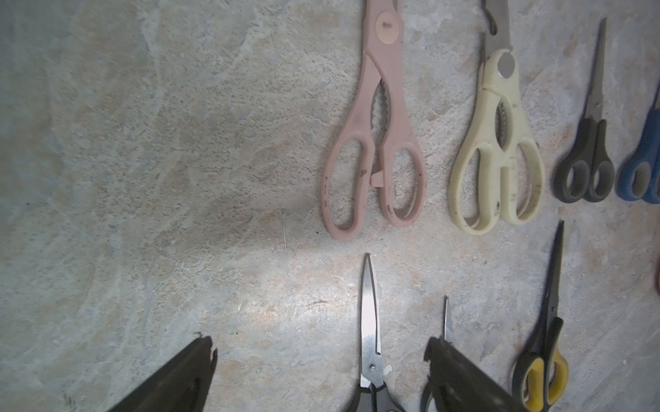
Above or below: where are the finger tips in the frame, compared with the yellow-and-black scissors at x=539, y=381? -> above
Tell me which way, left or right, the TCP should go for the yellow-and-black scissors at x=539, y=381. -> right
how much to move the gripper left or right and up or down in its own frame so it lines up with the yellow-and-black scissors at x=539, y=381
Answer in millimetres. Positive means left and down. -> (-204, 138)
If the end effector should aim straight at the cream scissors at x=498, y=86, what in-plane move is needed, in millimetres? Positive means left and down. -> (-121, -91)
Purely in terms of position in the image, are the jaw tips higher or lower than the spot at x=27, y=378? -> higher
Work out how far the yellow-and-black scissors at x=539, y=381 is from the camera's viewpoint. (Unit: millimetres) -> 215
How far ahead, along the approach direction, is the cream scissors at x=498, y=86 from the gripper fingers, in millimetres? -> 116
